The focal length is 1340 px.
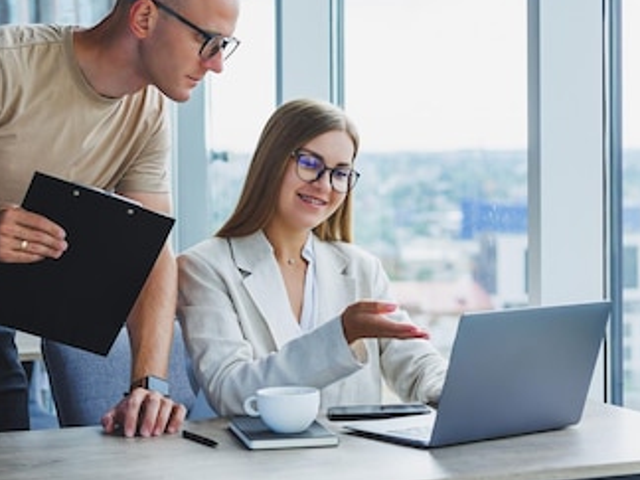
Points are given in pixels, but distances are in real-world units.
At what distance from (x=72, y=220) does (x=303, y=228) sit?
2.25 feet

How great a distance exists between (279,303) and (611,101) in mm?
790

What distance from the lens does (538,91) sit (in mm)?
2681

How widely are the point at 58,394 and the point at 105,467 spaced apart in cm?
58

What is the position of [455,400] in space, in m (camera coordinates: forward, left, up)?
(1.87, -0.19, -0.22)

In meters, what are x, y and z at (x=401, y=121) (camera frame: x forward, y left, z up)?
(3.37, -0.21, 0.30)

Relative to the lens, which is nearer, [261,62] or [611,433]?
[611,433]

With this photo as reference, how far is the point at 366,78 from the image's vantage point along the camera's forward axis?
11.6 feet

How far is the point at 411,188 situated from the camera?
3.33 m

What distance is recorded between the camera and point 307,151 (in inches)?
99.3

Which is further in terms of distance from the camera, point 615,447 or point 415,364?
point 415,364

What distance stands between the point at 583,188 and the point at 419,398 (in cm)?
57

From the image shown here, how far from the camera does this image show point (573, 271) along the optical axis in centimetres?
269

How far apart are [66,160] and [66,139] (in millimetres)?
46

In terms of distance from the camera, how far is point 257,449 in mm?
1899

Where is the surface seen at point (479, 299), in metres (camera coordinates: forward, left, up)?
(3.09, -0.36, -0.14)

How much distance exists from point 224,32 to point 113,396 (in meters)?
0.70

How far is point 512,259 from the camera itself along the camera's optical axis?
2952 mm

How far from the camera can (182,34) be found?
2150 millimetres

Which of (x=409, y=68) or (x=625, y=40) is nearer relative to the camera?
(x=625, y=40)

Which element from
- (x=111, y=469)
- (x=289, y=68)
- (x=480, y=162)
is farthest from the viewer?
(x=289, y=68)

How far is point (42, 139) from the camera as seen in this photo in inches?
88.6

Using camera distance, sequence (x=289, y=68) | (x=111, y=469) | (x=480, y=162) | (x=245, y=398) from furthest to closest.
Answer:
1. (x=289, y=68)
2. (x=480, y=162)
3. (x=245, y=398)
4. (x=111, y=469)
